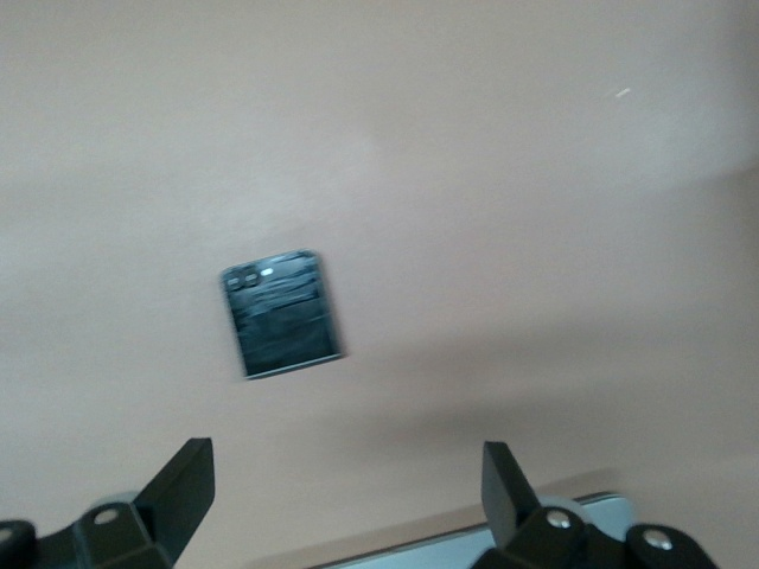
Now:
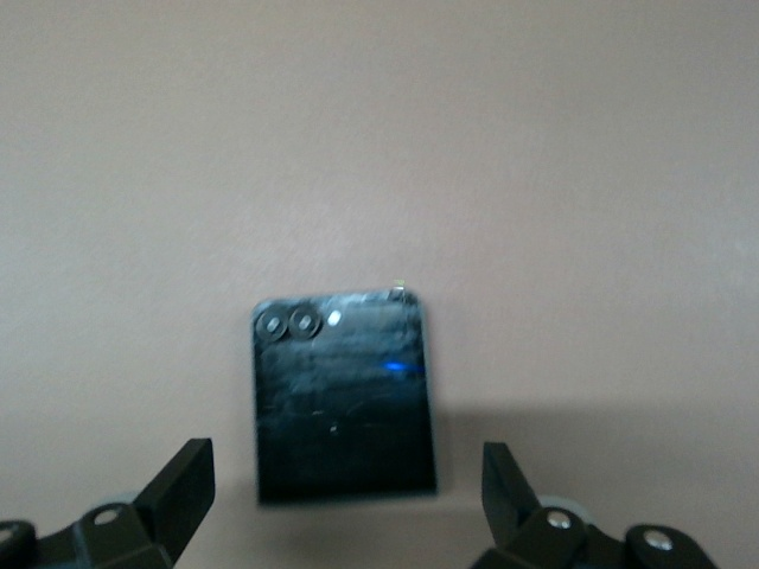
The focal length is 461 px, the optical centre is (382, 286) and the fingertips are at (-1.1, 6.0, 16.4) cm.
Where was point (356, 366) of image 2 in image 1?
[284, 295]
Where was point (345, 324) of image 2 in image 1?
[273, 273]
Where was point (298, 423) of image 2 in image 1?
[260, 331]
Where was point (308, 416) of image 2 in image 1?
[265, 326]
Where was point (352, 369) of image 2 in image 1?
[283, 297]
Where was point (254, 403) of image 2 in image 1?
[233, 324]
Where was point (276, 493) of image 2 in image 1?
[254, 369]
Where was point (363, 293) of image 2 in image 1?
[282, 255]
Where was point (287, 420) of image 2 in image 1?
[254, 330]
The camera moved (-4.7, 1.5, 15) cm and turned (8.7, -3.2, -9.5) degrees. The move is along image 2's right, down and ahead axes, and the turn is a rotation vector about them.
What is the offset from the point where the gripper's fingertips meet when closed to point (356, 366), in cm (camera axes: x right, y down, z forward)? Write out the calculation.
Same point in image 1: (284, 295)
Lens distortion: small
Without the rotation = (284, 295) rotated by (-8.7, 3.2, 9.5) degrees = (304, 351)
Disparity in x = 304 - 356 = -52 px
Pixels from centre = 304 - 382 = -78 px
Depth = (focal length * move right - pixels from centre * move ahead) / disparity = (461 * (-4.7) - (-78) * 15) / (-52) = (-2166.7 - (-1170)) / (-52) = -996.7 / (-52) = 19.2 cm
Right of the camera = (x - centre x) * depth / focal length = (356 - 382) * 19.2 / 461 = -1.1 cm
Down from the camera = (y - centre y) * depth / focal length = (366 - 286) * 19.2 / 461 = 3.3 cm
Offset = (right, down, depth) - fingertips = (-1.1, 3.3, 19.2) - (-1.1, 6.0, 16.4) = (0.0, -2.7, 2.8) cm
If I closed now, would that point be between the fingertips? no
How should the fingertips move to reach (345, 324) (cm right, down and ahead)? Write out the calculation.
Same point in image 1: (273, 273)
Lens distortion: small
Without the rotation = (273, 273) rotated by (-8.7, 3.2, 9.5) degrees = (297, 327)
Disparity in x = 297 - 345 = -48 px
Pixels from centre = 297 - 382 = -85 px
Depth = (focal length * move right - pixels from centre * move ahead) / disparity = (461 * (-4.7) - (-85) * 15) / (-48) = (-2166.7 - (-1275)) / (-48) = -891.7 / (-48) = 18.6 cm
Right of the camera = (x - centre x) * depth / focal length = (345 - 382) * 18.6 / 461 = -1.5 cm
Down from the camera = (y - centre y) * depth / focal length = (324 - 286) * 18.6 / 461 = 1.5 cm
Offset = (right, down, depth) - fingertips = (-1.5, 1.5, 18.6) - (-1.1, 6.0, 16.4) = (-0.4, -4.5, 2.2) cm
If I closed now, would that point be between the fingertips? no
